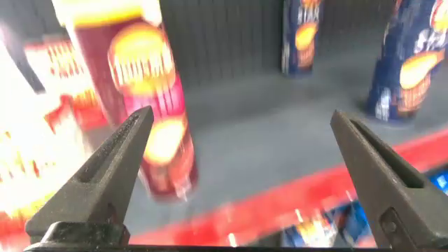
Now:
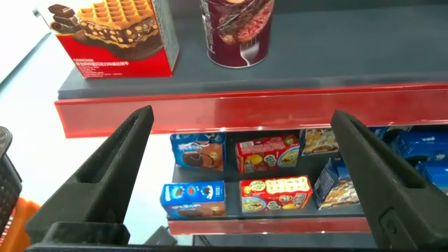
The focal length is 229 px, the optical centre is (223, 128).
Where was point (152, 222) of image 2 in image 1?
out of view
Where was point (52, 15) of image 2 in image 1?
out of view
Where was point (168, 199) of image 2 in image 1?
out of view
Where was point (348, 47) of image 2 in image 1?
[260, 148]
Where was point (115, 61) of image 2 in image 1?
hidden
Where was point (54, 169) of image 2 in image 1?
out of view
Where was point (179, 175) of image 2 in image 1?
out of view
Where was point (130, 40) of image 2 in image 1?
hidden
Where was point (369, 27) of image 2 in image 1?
[272, 126]
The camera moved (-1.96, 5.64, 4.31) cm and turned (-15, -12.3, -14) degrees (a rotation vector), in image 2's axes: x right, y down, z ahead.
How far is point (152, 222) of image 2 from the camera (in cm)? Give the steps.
Same point in image 1: out of view, so can't triangulate
Estimated depth: about 109.1 cm
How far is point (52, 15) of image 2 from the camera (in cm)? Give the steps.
Same point in image 1: out of view, so can't triangulate
Estimated depth: about 19.0 cm
